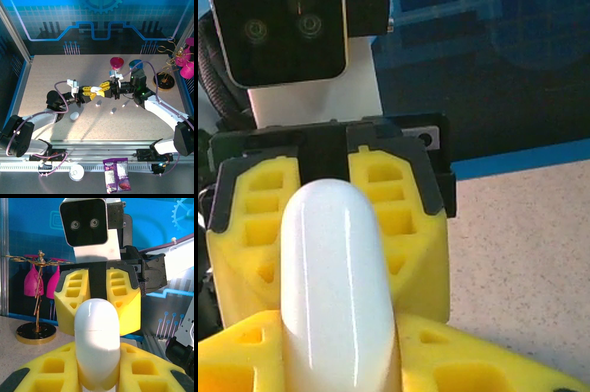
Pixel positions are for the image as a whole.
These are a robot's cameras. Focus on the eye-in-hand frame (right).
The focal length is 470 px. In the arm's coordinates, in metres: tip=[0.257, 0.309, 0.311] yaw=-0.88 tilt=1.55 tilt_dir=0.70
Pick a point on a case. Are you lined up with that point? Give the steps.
Case: at (338, 294)
Where the gripper would land if it went straight down: (345, 340)
Gap right in the picture ~ 0.002 m
Gap up in the picture ~ -0.003 m
Picture right, in the arm's axes = (cos(yaw), sin(yaw)) = (cos(-0.88), sin(-0.88)) = (0.637, -0.771)
Picture up, in the arm's axes = (-sin(yaw), cos(yaw)) = (0.771, 0.637)
Move = gap right * picture right + gap up * picture up = 0.002 * (0.637, -0.771) + (-0.003) * (0.771, 0.637) = (-0.001, -0.003) m
New position = tip + move = (0.257, 0.309) + (-0.001, -0.003) = (0.256, 0.306) m
Length of the move = sqrt((-0.001)**2 + (-0.003)**2) = 0.003 m
Lined up (within 0.02 m)? 0.003 < 0.02, so yes
